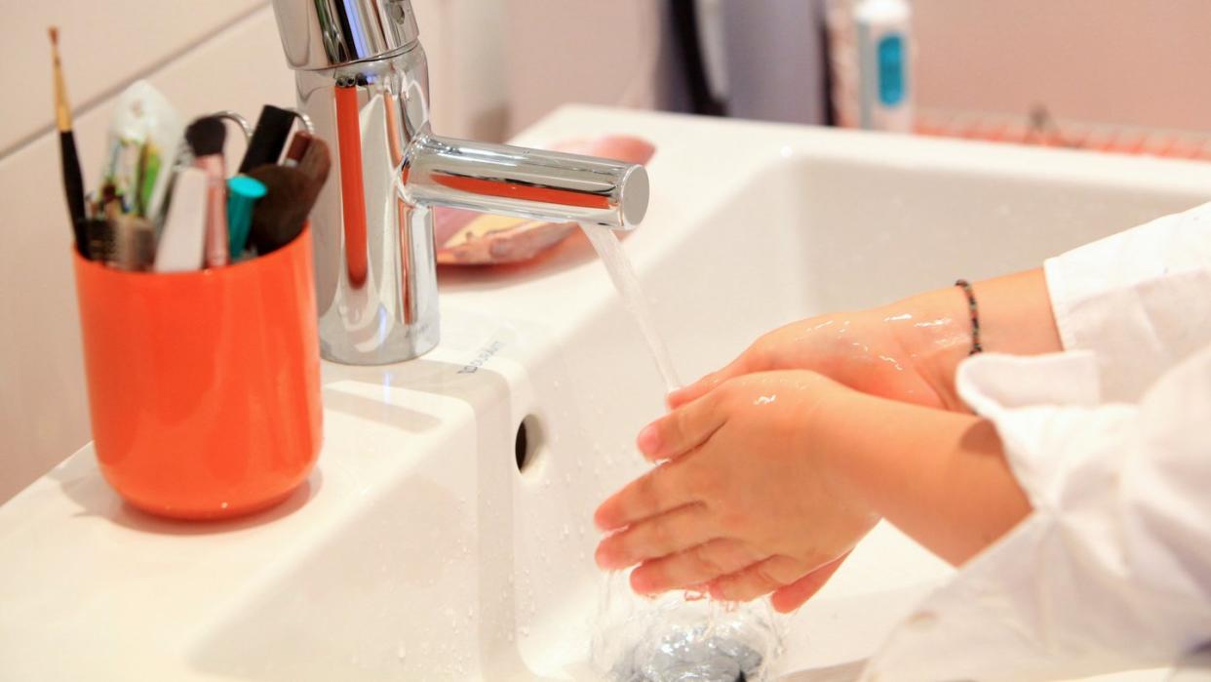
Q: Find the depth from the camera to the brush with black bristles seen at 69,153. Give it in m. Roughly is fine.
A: 0.77
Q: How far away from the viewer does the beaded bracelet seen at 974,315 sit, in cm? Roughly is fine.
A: 95
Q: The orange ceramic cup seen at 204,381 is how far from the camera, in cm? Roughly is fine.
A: 78
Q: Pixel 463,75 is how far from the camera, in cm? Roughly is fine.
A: 126
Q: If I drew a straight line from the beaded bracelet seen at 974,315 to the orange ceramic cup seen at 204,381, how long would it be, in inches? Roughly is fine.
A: 14
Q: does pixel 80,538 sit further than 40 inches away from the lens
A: no
